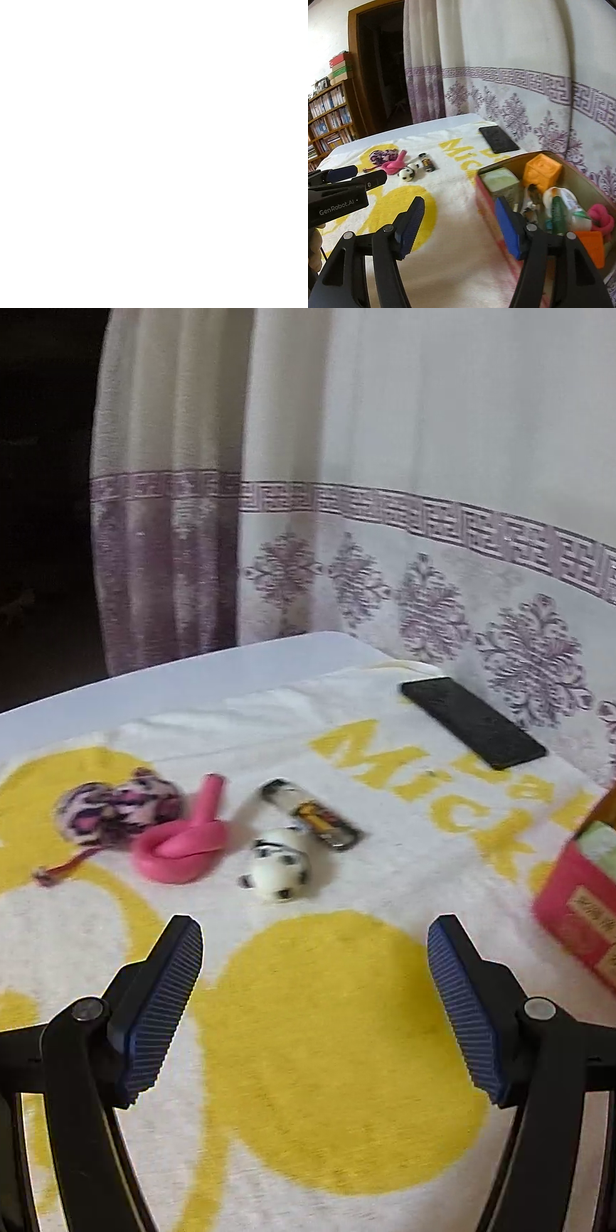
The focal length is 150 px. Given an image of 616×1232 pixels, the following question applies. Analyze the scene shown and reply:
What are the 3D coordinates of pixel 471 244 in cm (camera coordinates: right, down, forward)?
(1.4, 12.7, 17.6)

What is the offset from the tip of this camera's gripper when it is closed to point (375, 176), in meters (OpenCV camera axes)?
(-0.098, -0.018, 0.018)

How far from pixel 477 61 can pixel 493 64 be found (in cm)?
12.6

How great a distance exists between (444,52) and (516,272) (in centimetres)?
76.4

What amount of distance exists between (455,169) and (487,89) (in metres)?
0.317

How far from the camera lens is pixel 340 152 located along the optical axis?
0.495 meters

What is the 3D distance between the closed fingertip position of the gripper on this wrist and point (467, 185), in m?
0.154

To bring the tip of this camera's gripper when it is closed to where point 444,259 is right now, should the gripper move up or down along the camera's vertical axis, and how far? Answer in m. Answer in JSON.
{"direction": "down", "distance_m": 0.098}

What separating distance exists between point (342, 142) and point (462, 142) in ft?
5.798

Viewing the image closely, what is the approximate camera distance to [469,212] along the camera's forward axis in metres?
0.227

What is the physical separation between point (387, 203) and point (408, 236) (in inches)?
8.53

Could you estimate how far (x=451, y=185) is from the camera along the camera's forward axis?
284 mm

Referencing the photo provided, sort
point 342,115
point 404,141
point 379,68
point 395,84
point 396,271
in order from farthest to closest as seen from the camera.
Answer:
1. point 395,84
2. point 379,68
3. point 342,115
4. point 404,141
5. point 396,271

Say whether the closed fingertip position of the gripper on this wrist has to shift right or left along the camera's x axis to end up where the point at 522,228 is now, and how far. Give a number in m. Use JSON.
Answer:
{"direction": "right", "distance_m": 0.038}

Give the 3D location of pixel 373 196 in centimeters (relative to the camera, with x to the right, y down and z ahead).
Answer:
(-19.5, 9.1, 26.9)

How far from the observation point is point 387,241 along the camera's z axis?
0.201 ft

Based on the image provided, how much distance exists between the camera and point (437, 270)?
0.143m

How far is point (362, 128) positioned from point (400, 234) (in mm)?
1855

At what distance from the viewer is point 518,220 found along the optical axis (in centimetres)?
8.2

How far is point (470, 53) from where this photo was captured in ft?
1.621

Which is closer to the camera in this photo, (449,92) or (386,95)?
(449,92)

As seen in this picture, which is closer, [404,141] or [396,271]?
[396,271]

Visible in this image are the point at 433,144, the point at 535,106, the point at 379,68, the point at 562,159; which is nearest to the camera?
the point at 562,159

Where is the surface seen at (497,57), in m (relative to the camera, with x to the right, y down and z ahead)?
(0.102, -0.280, 0.347)

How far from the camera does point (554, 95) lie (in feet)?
0.635

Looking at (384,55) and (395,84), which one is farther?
(395,84)

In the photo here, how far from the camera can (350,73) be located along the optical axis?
3.565ft
